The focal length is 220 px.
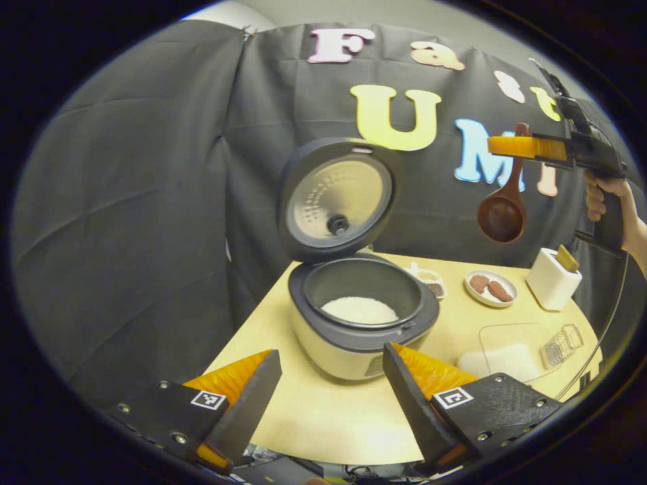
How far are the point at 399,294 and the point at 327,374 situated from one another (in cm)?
23.9

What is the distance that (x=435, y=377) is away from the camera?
0.081 metres

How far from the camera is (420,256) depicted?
0.860m

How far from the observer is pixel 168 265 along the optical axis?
2.048 ft

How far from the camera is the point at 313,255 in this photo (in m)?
0.427

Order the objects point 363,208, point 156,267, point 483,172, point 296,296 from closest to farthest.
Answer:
point 296,296, point 363,208, point 156,267, point 483,172

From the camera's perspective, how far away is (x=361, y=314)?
1.448ft

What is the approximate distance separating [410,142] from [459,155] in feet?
0.710

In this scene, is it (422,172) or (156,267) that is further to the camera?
(422,172)

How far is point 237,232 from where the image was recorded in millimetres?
932

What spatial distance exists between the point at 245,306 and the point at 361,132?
1.072m

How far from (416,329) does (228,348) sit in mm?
389

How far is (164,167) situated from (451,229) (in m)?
1.129

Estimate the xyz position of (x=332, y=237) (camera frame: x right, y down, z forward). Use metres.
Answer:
(0.018, -0.012, 0.438)

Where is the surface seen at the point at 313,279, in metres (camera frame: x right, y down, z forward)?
(-0.021, 0.081, 0.413)

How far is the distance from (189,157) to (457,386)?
915 millimetres

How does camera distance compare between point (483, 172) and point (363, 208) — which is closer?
point (363, 208)

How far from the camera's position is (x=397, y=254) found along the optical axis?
86.7cm

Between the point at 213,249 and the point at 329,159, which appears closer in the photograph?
the point at 329,159

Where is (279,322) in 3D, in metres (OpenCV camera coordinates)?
(-0.111, 0.225, 0.492)

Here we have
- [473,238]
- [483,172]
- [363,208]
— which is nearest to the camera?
[363,208]

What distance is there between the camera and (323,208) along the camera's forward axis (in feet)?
1.289

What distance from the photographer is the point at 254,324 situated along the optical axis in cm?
47.9
